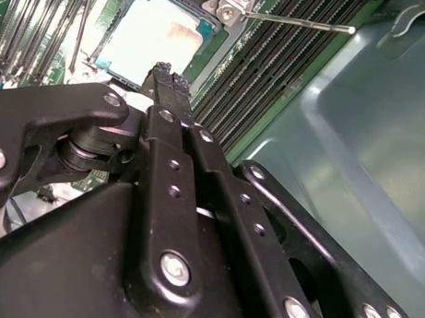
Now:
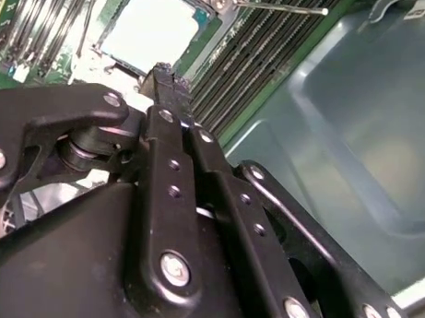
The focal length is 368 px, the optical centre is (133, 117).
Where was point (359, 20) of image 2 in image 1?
[379, 33]
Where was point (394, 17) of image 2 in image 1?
[421, 31]
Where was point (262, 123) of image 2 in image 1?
[271, 141]
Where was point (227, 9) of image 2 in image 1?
[234, 21]
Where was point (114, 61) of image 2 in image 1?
[111, 76]
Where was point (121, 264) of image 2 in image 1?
on the gripper
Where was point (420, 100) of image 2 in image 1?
out of view
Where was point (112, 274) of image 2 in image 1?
on the gripper
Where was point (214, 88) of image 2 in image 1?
[219, 105]
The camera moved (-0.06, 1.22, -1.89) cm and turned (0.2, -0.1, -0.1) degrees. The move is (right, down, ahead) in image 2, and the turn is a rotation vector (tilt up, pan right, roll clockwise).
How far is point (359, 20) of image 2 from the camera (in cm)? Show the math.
Match in image 1: (379, 33)
Lens distortion: small
With the camera's turn undone = (379, 33) rotated by (-0.2, 0.1, 0.1) degrees = (380, 35)
Disparity in x = 380 - 359 = 21 px
Pixels from centre = 380 - 133 = 247 px
Depth = (focal length * move right - pixels from centre * move ahead) / disparity = (368 * (-0.06) - 247 * (-1.89)) / 21 = (-22.08 - (-466.83)) / 21 = 444.75 / 21 = 21.2 cm
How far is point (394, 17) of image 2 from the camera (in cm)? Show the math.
Match in image 1: (421, 31)
Lens distortion: small
With the camera's turn undone = (421, 31) rotated by (-0.2, 0.1, 0.1) degrees = (422, 33)
Disparity in x = 422 - 394 = 28 px
Pixels from centre = 422 - 133 = 289 px
Depth = (focal length * move right - pixels from centre * move ahead) / disparity = (368 * (-0.06) - 289 * (-1.89)) / 28 = (-22.08 - (-546.21)) / 28 = 524.13 / 28 = 18.7 cm
